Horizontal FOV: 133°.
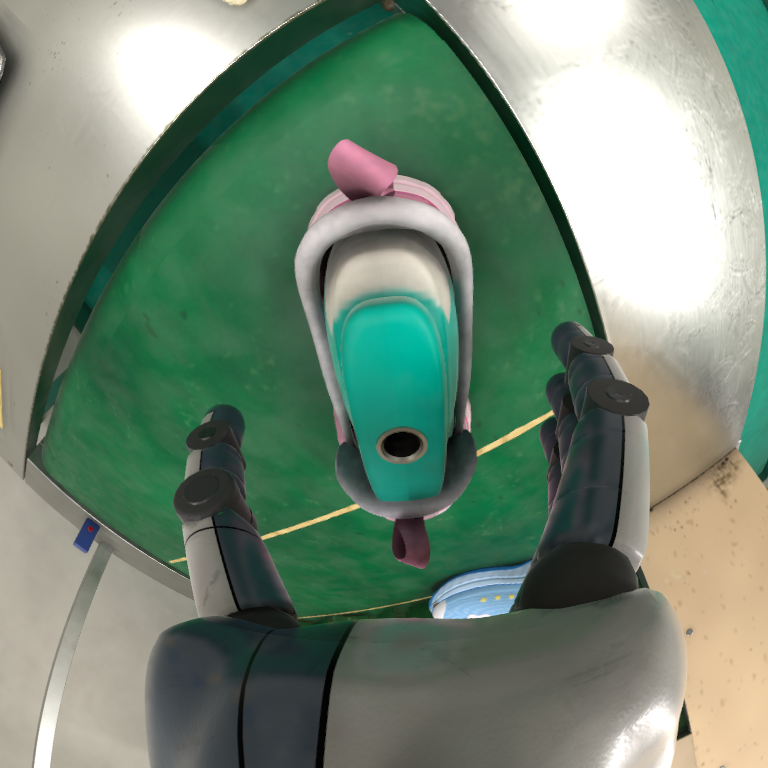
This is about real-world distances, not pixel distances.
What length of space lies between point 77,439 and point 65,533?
75.8 cm

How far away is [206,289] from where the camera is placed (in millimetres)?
190

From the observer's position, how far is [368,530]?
1.138 ft

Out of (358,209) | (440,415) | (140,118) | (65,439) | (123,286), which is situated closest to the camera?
(358,209)

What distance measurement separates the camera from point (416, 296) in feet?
0.273

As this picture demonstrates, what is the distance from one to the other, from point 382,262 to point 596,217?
0.167m

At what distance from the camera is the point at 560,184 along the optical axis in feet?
0.479

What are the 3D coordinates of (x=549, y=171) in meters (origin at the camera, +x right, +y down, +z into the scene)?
(0.093, -0.119, 0.142)

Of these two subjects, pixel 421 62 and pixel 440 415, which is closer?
pixel 440 415

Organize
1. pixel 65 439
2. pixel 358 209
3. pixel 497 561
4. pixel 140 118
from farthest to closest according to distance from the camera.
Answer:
pixel 497 561, pixel 65 439, pixel 140 118, pixel 358 209

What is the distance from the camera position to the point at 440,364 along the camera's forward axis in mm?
78

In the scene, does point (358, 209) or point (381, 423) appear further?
point (381, 423)

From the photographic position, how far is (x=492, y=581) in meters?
0.399

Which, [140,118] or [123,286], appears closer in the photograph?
[140,118]

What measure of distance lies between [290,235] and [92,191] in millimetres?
155

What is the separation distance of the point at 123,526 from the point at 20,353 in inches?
13.30

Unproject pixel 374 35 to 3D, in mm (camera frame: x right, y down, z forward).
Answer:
(-5, -194, 110)

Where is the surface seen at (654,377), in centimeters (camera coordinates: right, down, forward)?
(23.6, -0.6, 22.1)

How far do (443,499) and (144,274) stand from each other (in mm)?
233

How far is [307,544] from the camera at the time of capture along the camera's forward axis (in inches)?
14.58

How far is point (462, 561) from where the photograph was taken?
40.3 cm

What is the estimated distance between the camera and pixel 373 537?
356mm

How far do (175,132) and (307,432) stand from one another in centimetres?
24.1
